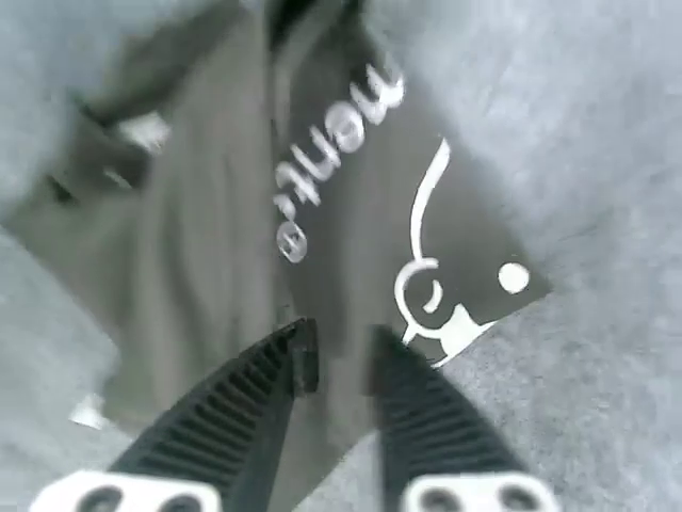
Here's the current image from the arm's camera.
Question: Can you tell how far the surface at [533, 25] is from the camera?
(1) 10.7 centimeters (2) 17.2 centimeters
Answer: 2

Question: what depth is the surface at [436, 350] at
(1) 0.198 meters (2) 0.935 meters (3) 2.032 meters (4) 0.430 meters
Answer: 1

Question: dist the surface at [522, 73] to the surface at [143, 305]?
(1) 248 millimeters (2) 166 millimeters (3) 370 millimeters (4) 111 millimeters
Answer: 2

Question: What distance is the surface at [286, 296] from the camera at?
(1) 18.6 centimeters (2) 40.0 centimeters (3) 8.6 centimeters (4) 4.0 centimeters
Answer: 1

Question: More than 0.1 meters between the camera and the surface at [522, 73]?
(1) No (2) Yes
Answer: 2

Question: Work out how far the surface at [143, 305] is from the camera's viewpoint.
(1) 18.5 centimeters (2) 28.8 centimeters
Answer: 1

